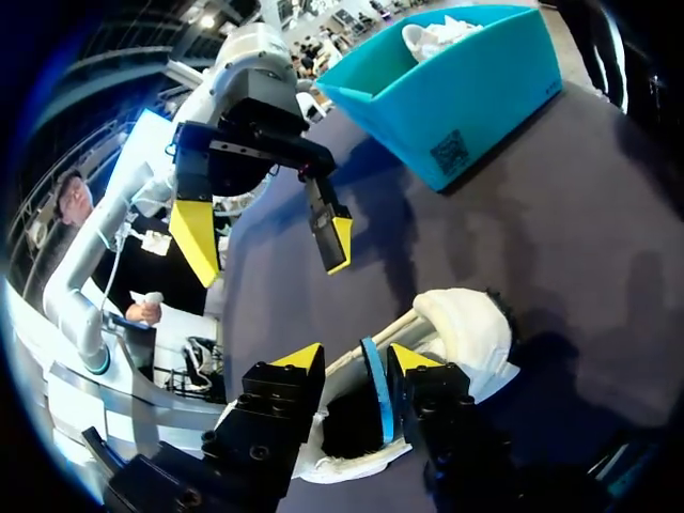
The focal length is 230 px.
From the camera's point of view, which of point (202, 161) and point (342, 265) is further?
point (342, 265)

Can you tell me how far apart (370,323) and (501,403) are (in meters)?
0.168

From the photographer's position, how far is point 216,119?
11.5cm

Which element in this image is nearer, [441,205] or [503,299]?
[503,299]

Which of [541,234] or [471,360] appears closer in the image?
[471,360]

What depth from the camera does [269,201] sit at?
0.628 meters

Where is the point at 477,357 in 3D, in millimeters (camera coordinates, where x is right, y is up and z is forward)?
(55, -43, 86)

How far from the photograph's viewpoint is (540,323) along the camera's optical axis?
0.138m

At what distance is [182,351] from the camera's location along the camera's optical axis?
1684 mm

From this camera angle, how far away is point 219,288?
81.5 centimetres

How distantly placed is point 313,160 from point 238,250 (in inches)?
24.43

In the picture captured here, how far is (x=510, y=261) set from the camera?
6.84 inches

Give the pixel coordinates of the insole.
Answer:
(374, 401)

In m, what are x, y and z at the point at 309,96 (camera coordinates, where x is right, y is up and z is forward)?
(-0.369, 1.286, 1.368)

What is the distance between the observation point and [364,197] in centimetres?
33.8

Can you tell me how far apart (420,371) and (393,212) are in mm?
236

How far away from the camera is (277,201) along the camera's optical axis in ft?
1.915

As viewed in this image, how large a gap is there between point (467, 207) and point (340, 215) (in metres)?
0.148
